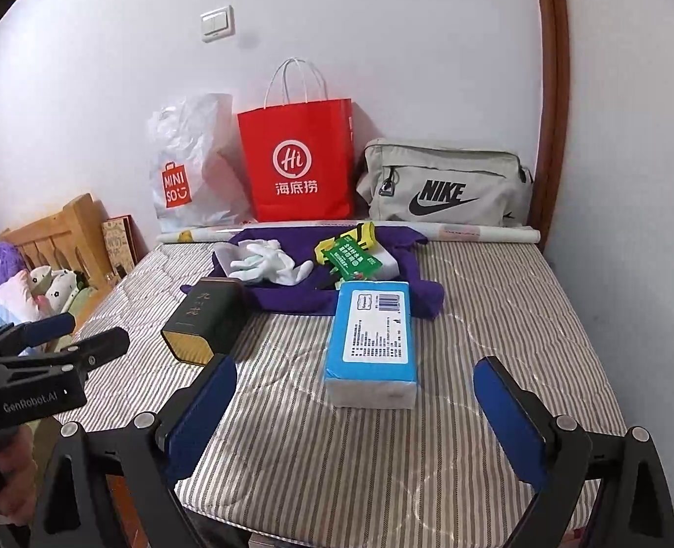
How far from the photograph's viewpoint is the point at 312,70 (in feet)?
1.908

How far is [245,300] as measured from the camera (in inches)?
16.75

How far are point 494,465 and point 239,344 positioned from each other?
0.350m

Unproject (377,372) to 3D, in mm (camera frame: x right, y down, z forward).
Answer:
(37, 93, 274)

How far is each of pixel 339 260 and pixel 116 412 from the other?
40.3 cm

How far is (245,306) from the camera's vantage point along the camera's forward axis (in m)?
0.426

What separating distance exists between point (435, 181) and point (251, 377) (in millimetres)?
482

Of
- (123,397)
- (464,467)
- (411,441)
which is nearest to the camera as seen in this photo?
(464,467)

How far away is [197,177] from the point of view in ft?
1.926

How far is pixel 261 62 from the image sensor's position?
0.577m

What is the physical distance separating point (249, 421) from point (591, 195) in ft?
2.399

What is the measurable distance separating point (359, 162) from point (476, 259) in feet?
1.149

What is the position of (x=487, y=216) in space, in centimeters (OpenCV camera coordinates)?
(30.7, -11.9, 55.7)

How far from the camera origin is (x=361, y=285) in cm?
38.6

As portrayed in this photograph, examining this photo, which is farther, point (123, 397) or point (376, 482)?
point (123, 397)

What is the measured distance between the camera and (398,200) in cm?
59.0

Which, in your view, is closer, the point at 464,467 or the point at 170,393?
the point at 464,467

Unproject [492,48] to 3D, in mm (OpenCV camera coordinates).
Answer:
(349, -522, 481)

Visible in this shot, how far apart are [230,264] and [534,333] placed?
0.496 m

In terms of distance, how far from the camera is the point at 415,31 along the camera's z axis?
1.631 feet

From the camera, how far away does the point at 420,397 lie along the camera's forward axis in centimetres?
30.7

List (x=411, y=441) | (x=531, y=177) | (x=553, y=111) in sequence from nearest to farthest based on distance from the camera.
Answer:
(x=411, y=441) → (x=553, y=111) → (x=531, y=177)
